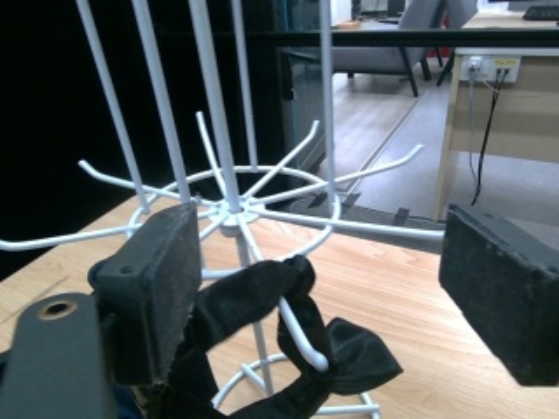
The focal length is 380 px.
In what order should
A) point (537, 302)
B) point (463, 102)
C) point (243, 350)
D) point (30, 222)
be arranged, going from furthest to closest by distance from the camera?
1. point (463, 102)
2. point (30, 222)
3. point (243, 350)
4. point (537, 302)

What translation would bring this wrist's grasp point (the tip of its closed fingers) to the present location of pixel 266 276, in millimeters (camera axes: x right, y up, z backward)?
(-17, -16, -27)

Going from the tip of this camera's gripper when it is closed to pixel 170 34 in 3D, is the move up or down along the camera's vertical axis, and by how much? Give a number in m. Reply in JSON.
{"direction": "up", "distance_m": 0.596}

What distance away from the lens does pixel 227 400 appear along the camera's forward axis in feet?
1.038

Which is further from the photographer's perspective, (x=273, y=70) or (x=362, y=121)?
(x=362, y=121)

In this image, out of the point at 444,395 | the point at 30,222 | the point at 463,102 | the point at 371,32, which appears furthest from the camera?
the point at 463,102

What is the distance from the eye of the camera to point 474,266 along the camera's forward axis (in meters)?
0.086

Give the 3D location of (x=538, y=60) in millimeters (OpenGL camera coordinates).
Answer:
(794, 457, -1130)

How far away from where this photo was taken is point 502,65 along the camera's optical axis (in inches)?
46.42

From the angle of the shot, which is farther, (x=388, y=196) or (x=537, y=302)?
(x=388, y=196)

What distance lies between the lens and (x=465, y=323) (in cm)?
35.7

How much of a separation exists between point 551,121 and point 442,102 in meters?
1.761

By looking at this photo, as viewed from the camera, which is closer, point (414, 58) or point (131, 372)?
point (131, 372)

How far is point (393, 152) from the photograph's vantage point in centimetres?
218.5

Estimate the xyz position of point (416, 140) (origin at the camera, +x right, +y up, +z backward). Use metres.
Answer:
(0.841, 0.423, -2.296)

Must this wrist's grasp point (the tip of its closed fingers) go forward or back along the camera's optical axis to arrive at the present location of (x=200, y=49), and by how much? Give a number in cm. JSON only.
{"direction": "forward", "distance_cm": 3.7}

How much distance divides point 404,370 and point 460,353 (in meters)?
0.055

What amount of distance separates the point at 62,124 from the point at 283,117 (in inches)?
29.74

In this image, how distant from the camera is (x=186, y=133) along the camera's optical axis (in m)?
1.467

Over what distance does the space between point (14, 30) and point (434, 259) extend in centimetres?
111.3

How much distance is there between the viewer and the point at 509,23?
129.4cm

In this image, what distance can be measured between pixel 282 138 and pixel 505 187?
1.112 m

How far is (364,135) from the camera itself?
245.2cm

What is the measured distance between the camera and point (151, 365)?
70mm

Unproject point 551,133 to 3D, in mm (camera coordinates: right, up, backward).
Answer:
(901, 252, -1222)

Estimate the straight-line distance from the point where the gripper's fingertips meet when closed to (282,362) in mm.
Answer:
263

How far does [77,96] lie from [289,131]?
763 millimetres
